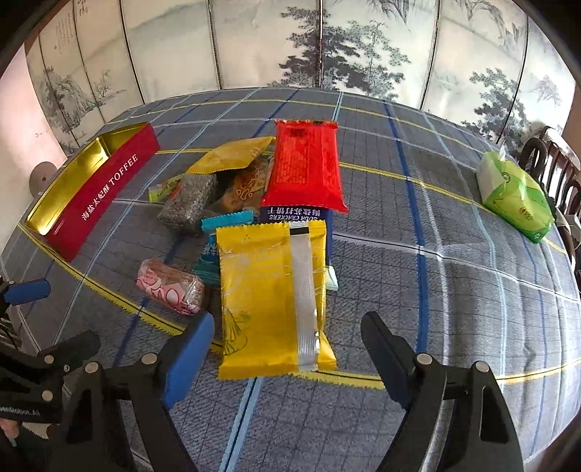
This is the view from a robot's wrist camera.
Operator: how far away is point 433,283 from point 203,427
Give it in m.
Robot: 0.197 metres
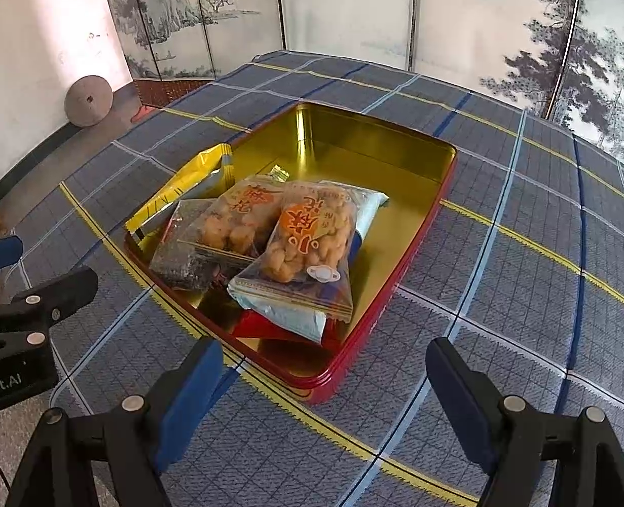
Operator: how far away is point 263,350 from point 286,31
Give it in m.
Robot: 1.203 metres
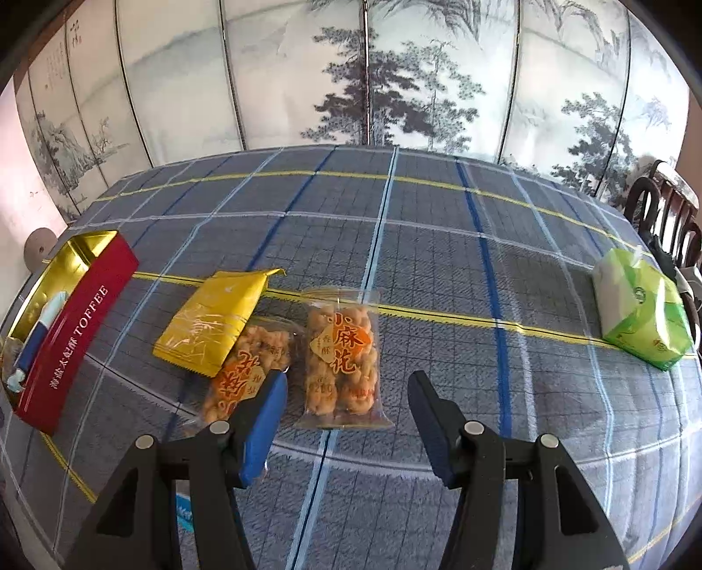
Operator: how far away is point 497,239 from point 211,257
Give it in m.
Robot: 0.290 metres
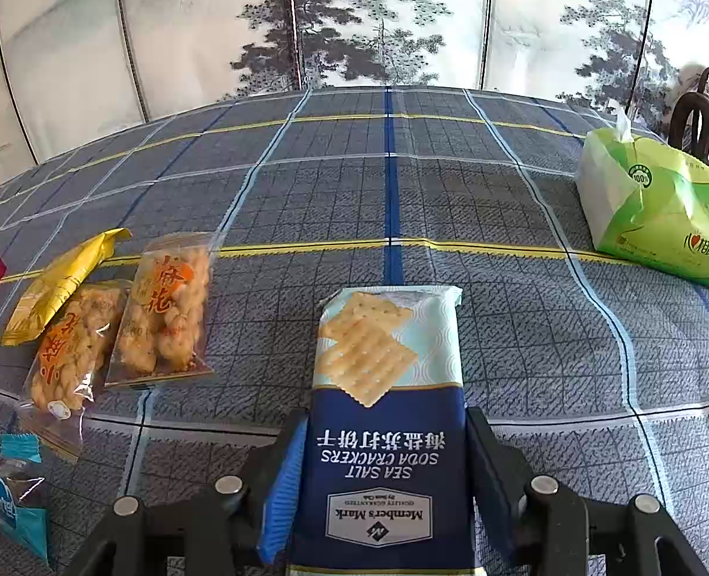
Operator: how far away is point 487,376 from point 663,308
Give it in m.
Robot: 0.124 metres
